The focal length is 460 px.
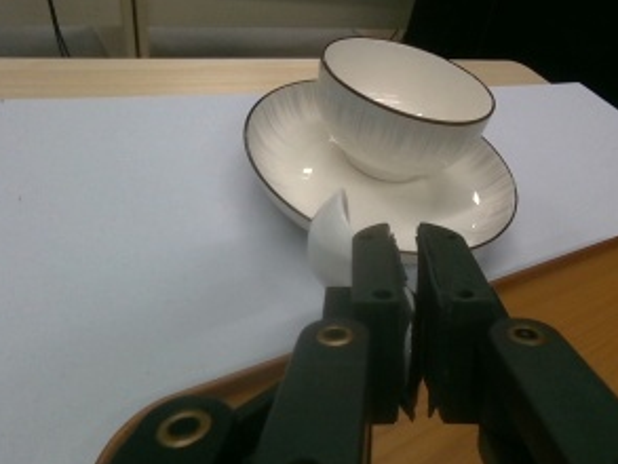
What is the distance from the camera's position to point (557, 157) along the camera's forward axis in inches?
15.62

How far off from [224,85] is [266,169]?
17.2 centimetres

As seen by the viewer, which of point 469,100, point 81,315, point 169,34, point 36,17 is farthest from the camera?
point 169,34

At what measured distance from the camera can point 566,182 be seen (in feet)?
1.206

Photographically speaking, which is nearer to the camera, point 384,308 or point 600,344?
point 384,308

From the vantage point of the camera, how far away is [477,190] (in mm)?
303

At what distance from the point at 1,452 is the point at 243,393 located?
0.268 feet

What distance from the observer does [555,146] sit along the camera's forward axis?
16.09 inches

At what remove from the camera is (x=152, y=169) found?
287 mm

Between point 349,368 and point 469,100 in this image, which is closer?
point 349,368

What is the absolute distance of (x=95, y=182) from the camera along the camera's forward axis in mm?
270

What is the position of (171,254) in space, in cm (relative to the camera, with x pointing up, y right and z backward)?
(-1.1, -6.9, -24.3)

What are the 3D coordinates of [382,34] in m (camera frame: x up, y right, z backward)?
(0.756, 0.286, -1.734)

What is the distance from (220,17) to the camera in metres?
1.460

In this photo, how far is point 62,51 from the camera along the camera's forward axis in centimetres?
122.1

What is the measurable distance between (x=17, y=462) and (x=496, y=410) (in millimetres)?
169

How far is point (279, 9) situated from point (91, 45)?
681 mm
